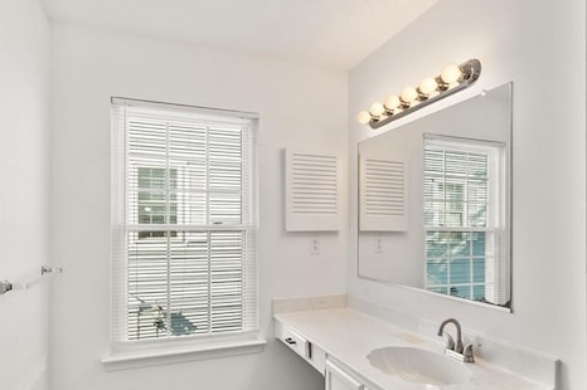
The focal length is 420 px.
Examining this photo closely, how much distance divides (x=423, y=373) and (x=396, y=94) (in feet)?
4.94

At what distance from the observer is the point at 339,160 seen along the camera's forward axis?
2.86 metres

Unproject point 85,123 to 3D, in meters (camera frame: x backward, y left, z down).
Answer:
(-2.44, 1.15, -0.39)

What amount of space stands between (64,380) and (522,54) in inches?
108

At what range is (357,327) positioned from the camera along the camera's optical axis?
2293 mm

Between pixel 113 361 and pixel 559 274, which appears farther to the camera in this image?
pixel 113 361

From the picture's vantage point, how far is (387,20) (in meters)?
2.28

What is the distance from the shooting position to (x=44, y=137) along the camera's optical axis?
2274 mm

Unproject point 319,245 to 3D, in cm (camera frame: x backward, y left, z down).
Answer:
(-283, -18, 35)

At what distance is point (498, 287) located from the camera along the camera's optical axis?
165 cm

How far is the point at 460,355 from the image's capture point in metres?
1.70

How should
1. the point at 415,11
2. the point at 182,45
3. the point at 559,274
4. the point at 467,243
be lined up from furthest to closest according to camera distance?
the point at 182,45, the point at 415,11, the point at 467,243, the point at 559,274

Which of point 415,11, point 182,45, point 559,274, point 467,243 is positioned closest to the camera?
point 559,274

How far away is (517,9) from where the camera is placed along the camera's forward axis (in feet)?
5.37

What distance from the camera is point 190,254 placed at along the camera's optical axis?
261 cm

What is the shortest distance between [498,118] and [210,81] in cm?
171

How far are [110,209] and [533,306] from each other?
7.14 ft

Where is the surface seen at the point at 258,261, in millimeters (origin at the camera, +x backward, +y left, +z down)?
(-2701, 218, 430)

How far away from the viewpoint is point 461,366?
1.65m

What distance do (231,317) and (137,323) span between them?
0.55m

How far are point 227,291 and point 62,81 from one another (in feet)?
4.97

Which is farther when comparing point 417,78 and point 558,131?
point 417,78

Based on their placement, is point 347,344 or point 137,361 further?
point 137,361
